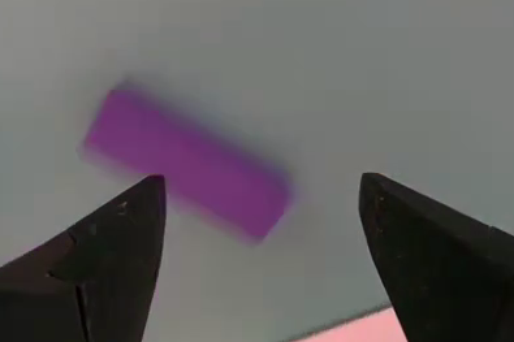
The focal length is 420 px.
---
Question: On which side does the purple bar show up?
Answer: Left

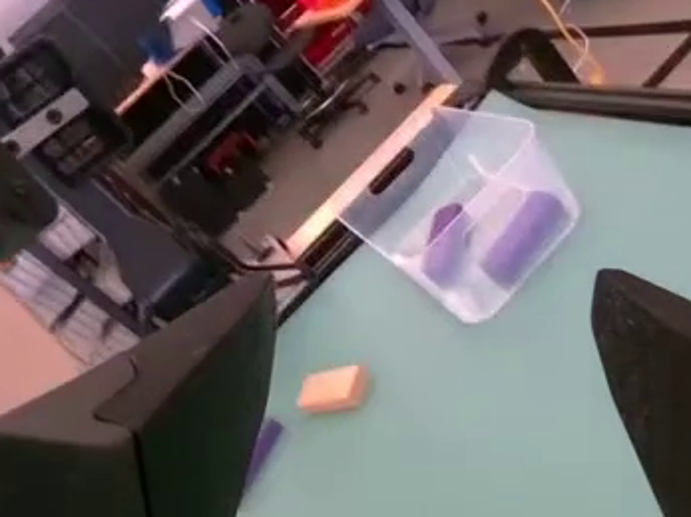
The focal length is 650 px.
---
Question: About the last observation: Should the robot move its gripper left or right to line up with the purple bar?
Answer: Right

